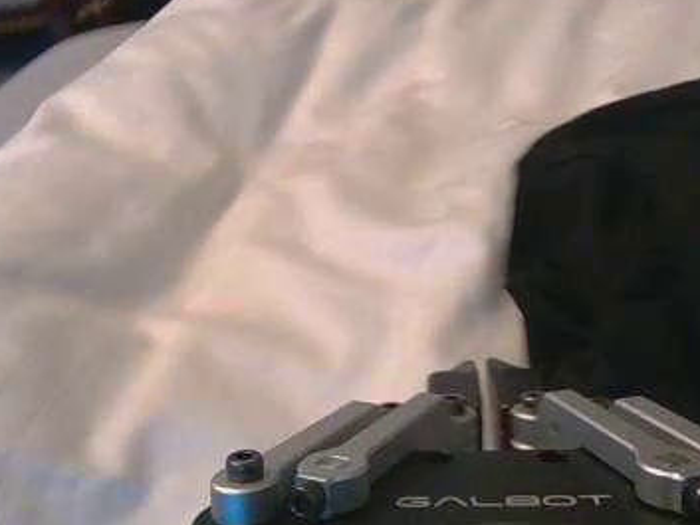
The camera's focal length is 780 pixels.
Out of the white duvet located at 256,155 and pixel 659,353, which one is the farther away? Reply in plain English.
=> The white duvet located at 256,155 is more distant.
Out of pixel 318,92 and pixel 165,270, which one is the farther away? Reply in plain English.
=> Pixel 318,92 is more distant.
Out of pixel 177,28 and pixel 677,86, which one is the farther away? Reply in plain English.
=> Pixel 177,28 is more distant.
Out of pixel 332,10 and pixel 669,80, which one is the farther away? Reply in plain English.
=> Pixel 332,10 is more distant.
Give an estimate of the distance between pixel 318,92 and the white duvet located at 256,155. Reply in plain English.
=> Somewhere around 3.3 inches.
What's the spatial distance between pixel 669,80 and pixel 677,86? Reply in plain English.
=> Estimated: 1.5 inches.
